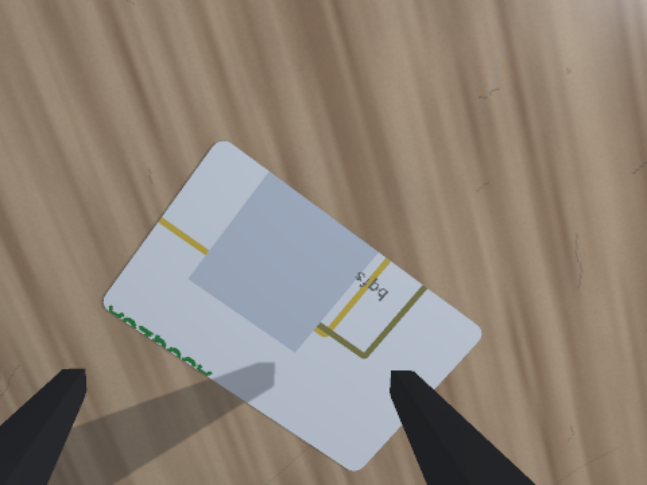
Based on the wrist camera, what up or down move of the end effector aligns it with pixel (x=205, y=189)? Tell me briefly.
Around 0.036 m up, I think.

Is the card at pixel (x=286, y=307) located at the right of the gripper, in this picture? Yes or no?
Yes

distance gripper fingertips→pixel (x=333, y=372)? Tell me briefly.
0.042 m in a straight line.

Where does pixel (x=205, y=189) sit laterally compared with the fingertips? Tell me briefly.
Something like 0.008 m left.

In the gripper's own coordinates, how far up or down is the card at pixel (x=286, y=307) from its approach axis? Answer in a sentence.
Offset is 0.005 m up.

